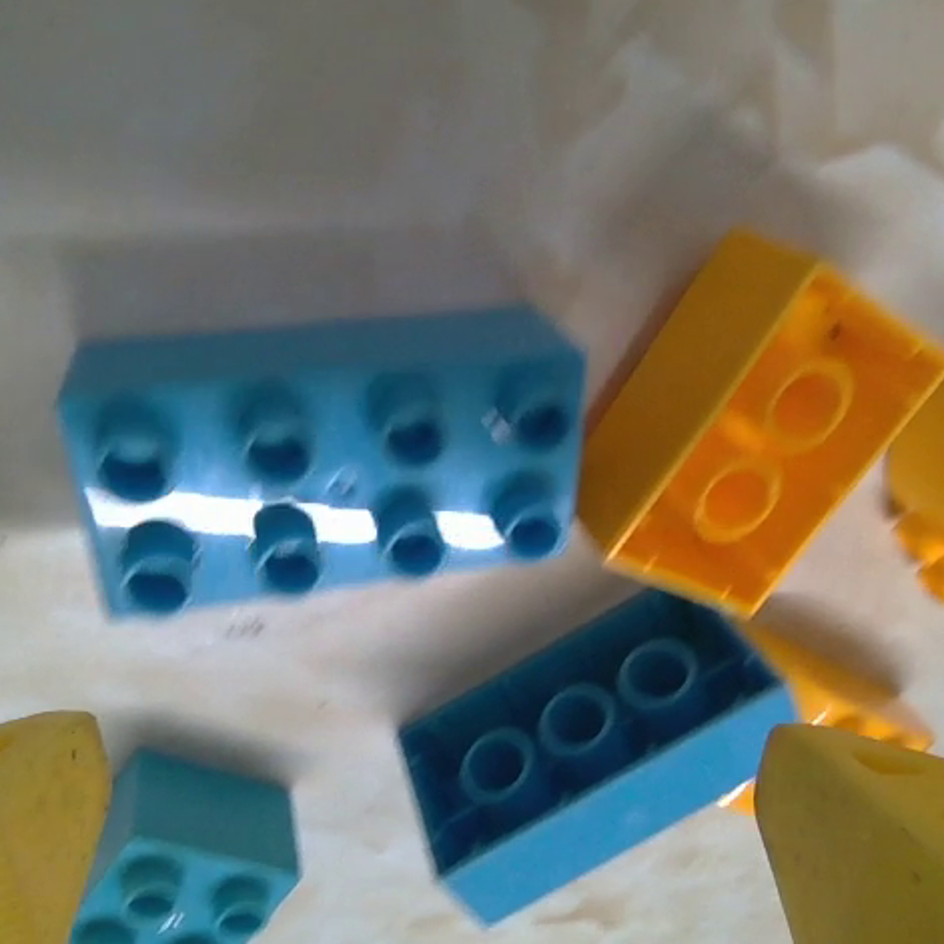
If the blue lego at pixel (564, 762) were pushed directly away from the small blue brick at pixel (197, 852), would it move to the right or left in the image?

right

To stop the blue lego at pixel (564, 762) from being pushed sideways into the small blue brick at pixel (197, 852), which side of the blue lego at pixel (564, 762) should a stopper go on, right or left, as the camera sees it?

left

